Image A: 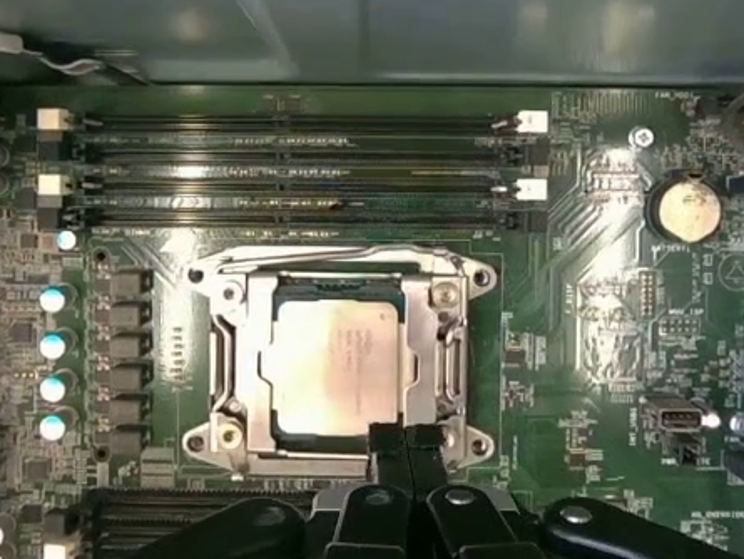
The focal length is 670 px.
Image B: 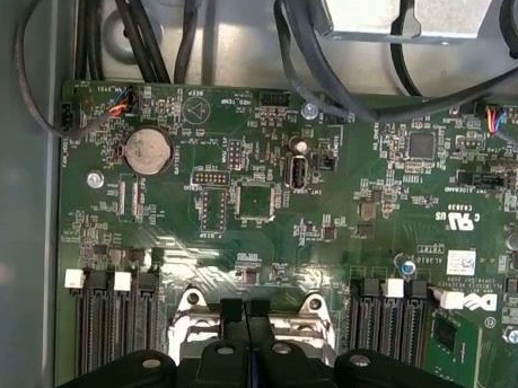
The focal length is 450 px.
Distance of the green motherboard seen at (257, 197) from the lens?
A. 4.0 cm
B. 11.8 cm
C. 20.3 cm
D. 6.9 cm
C
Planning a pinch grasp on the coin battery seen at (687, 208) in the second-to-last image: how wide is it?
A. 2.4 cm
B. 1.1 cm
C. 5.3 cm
A
